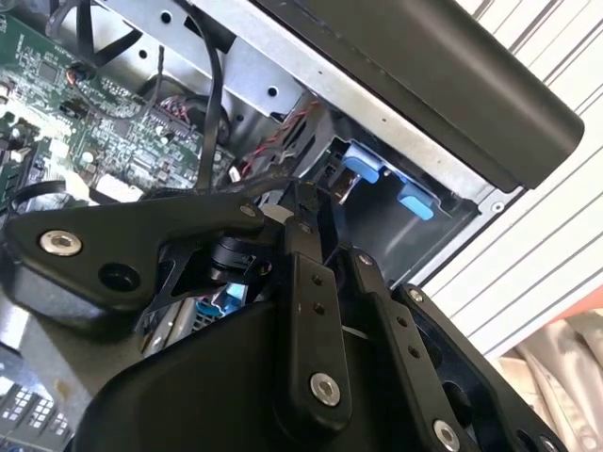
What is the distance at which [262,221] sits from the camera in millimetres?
109

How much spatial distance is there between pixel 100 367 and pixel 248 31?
10.4cm

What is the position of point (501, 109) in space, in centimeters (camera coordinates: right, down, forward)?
(7.1, -4.1, 13.1)

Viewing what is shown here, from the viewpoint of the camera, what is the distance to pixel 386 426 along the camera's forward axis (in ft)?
0.23

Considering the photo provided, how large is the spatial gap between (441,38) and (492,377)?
0.10m

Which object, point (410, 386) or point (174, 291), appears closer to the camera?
point (410, 386)

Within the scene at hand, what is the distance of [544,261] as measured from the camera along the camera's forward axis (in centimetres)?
37.4

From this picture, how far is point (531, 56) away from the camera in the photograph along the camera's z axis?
278 millimetres

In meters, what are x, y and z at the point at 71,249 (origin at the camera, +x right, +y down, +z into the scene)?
(-0.042, 0.004, 0.067)

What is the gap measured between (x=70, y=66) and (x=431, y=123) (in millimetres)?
253

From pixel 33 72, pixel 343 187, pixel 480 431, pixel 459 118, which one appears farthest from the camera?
pixel 33 72

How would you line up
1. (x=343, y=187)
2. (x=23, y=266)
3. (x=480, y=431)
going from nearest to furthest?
(x=23, y=266)
(x=480, y=431)
(x=343, y=187)

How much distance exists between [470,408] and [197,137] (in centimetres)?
25.8

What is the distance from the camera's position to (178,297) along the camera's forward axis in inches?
3.80

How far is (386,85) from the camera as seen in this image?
12.7 cm

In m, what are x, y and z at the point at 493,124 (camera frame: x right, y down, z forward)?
(0.069, -0.036, 0.133)

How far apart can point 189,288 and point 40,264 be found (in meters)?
0.04

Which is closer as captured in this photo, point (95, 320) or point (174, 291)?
point (95, 320)

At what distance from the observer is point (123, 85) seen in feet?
0.90

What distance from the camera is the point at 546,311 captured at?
0.41m

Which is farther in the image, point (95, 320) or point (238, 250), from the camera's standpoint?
point (238, 250)

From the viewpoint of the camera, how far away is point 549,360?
0.62 meters

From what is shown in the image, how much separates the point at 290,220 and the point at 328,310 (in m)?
0.04
